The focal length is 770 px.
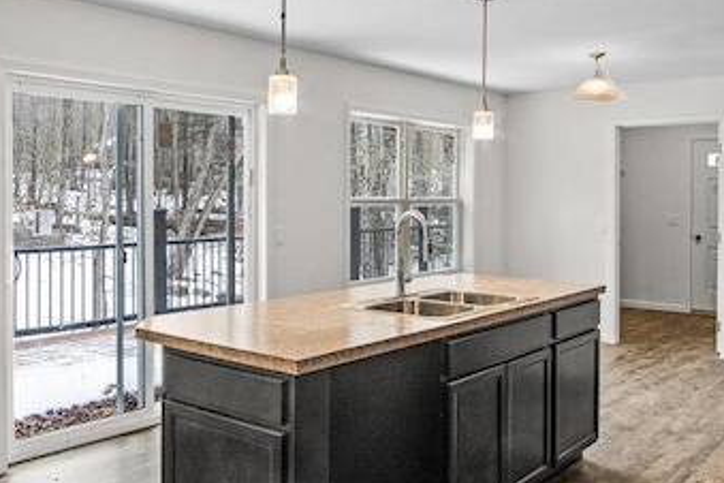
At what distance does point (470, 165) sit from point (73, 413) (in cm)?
426

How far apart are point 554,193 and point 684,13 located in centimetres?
328

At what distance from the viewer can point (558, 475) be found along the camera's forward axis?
12.4 feet

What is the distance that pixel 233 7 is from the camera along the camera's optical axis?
13.5ft

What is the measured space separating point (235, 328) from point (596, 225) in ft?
16.9

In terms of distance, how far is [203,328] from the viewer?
271 cm

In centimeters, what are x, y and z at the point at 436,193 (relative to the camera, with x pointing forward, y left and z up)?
(706, -68, 45)

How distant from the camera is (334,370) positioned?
8.20ft

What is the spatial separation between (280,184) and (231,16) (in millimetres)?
1277

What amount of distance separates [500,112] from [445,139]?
88 centimetres

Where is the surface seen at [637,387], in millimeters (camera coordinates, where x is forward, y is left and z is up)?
(5481, -1921, -1010)

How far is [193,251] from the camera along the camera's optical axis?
477 cm

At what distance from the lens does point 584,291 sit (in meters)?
3.88

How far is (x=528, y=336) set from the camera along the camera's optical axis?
3.43m

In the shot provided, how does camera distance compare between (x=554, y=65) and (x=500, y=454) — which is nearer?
(x=500, y=454)

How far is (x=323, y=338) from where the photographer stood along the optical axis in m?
2.60

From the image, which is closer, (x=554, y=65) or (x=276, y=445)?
(x=276, y=445)

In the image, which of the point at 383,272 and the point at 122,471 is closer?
the point at 122,471

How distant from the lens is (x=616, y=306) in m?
7.00

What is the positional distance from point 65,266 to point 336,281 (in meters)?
2.10

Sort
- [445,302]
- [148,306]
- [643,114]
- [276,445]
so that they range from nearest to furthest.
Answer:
[276,445]
[445,302]
[148,306]
[643,114]

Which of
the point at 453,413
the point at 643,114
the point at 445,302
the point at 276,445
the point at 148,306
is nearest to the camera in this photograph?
the point at 276,445

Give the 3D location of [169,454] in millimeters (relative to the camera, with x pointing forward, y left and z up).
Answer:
(2695, 660, -724)
